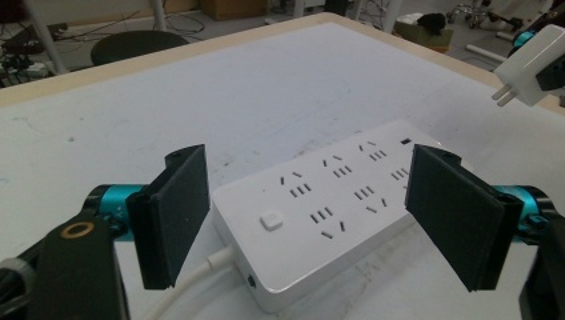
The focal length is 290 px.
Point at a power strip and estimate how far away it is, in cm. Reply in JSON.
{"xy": [304, 216], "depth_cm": 19.8}
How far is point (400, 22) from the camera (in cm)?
222.7
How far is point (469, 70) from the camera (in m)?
0.503
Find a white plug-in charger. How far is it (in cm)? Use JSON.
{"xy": [543, 50], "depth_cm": 23.0}
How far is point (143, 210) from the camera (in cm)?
6.9
